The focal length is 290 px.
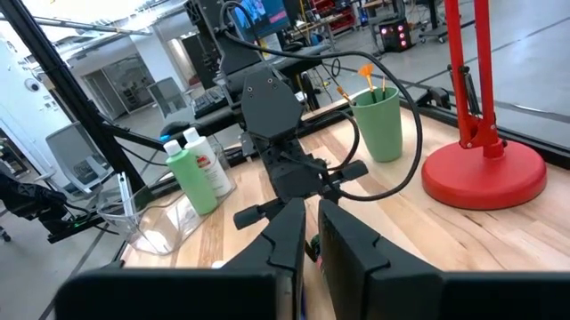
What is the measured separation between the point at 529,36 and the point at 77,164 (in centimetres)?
499.3

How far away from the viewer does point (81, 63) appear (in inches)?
172.70

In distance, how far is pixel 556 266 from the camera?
0.921 ft

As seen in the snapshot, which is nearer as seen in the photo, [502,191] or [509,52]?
[502,191]

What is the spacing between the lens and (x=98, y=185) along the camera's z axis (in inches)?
108.48

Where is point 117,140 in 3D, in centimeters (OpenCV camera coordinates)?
(-44.8, -5.7, 75.8)

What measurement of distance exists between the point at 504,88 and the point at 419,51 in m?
2.113

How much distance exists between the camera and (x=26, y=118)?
316.5cm

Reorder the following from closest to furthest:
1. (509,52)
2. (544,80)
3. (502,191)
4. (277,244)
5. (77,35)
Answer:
(277,244) → (502,191) → (544,80) → (509,52) → (77,35)

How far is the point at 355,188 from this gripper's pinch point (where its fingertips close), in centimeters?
41.7

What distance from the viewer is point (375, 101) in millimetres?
546

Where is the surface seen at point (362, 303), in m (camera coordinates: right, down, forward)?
(0.016, 0.031, 0.062)

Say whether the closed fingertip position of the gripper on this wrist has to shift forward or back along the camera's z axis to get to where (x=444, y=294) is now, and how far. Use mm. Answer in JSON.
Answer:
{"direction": "back", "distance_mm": 74}

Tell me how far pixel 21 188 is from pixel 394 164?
35.57 inches

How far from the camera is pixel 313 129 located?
2.669ft

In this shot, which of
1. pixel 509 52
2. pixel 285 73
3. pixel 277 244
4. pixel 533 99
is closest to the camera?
pixel 277 244

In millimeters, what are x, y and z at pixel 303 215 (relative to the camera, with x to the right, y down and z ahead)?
(5, 16, 89)

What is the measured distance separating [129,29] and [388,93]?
5.201 metres

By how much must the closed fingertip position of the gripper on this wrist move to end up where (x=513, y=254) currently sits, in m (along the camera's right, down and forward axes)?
(0.232, 0.080, 0.197)

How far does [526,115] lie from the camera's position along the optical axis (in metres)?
2.012

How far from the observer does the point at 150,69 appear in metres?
4.738

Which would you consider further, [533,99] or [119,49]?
[119,49]

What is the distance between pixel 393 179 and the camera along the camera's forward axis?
1.624ft

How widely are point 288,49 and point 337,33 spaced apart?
469.1 cm

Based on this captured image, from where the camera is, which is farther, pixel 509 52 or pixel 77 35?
pixel 77 35

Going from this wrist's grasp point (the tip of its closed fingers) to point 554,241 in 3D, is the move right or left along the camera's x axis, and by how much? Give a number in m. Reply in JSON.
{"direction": "right", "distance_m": 0.272}

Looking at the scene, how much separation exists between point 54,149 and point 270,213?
3083 mm
